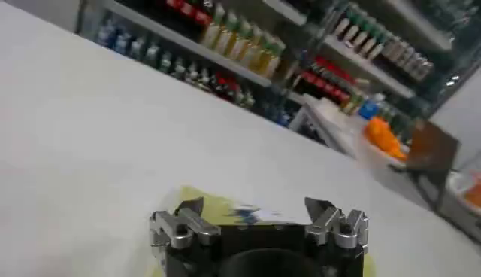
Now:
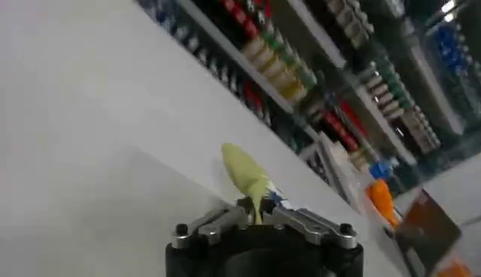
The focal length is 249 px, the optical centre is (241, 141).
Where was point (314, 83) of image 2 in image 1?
[282, 48]
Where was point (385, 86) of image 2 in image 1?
[355, 27]
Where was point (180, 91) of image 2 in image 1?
[106, 90]
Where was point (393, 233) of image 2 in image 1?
[403, 168]
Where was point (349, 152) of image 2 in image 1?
[340, 104]
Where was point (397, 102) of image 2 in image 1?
[373, 40]
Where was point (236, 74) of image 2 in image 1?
[206, 66]
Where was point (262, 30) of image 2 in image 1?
[213, 15]
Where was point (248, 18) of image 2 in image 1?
[195, 8]
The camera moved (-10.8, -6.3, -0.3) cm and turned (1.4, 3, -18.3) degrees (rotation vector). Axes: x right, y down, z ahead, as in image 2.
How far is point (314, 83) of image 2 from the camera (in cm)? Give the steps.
Same point in image 1: (282, 48)
Lens distortion: small
Without the rotation = (282, 48) rotated by (-1.4, -3, 18.3) degrees = (294, 71)
Shift in x = 294 - 314 = -20 px
Pixels from centre = 294 - 241 = 53 px
Depth = (focal length * move right - pixels from centre * move ahead) / shift = (249 * (-10.8) - 53 * (-0.3)) / (-20) = (-2689.2 - (-15.9)) / (-20) = -2673.3 / (-20) = 133.7 cm
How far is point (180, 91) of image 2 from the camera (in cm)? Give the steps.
Same point in image 1: (106, 90)
Lens distortion: small
Without the rotation = (106, 90) rotated by (-1.4, -3, 18.3) degrees = (113, 52)
Shift in x = 113 - 180 = -67 px
Pixels from centre = 113 - 241 = -128 px
Depth = (focal length * move right - pixels from centre * move ahead) / shift = (249 * (-10.8) - (-128) * (-0.3)) / (-67) = (-2689.2 - 38.4) / (-67) = -2727.6 / (-67) = 40.7 cm
